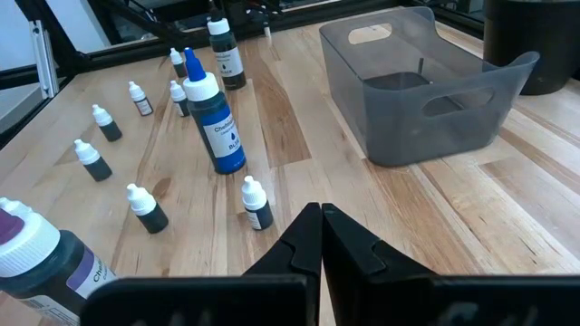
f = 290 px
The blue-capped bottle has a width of 3 cm.
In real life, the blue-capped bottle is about 12 cm long.
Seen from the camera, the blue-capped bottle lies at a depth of 26 cm.
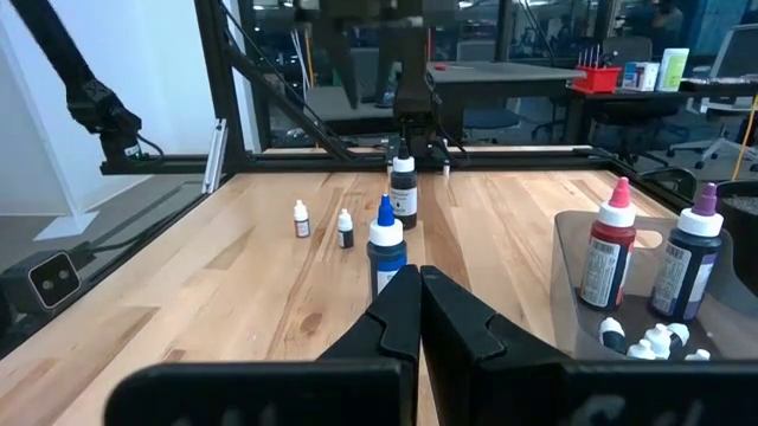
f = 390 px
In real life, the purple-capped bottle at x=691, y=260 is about 12 cm long.
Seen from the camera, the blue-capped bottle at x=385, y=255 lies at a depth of 32 cm.
